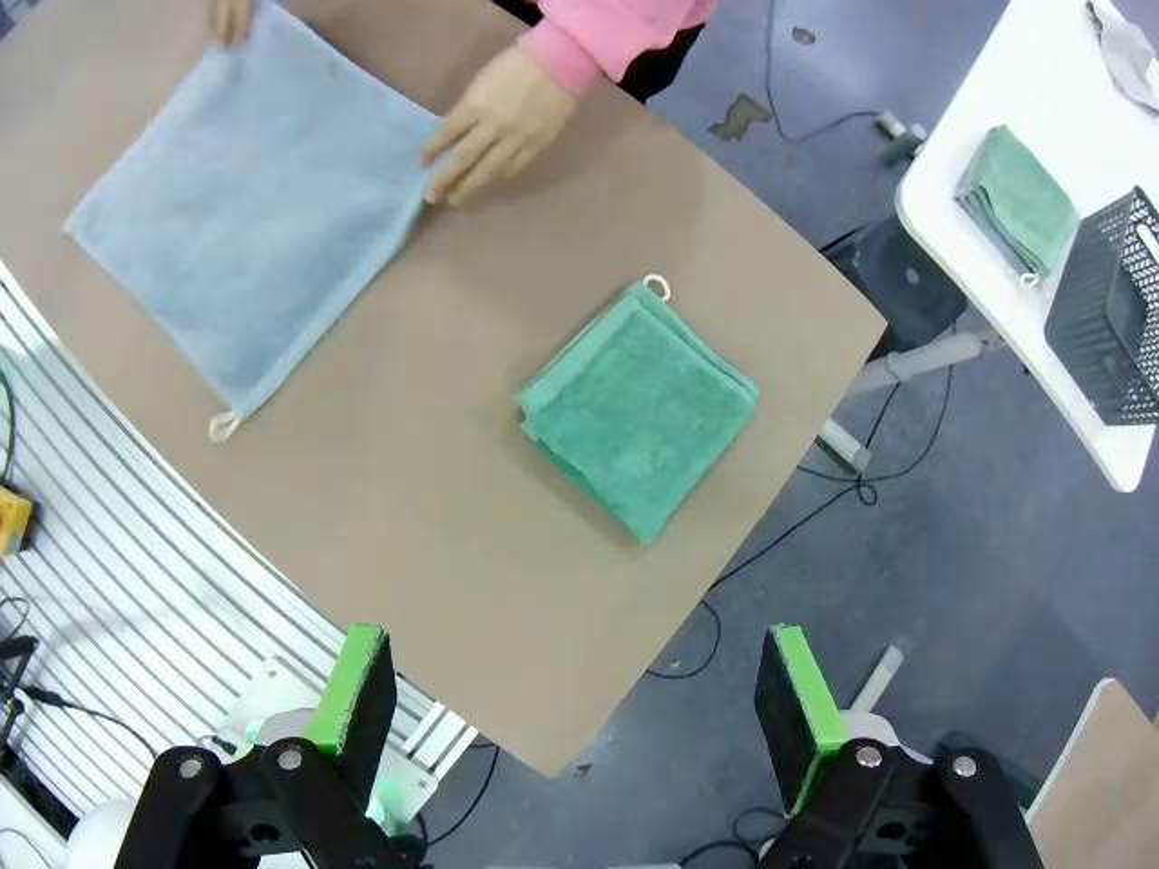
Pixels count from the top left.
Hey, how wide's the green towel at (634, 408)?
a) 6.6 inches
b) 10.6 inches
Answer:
a
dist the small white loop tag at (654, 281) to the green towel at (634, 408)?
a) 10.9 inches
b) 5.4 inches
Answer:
b
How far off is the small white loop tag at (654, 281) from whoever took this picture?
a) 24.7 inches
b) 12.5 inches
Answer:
a
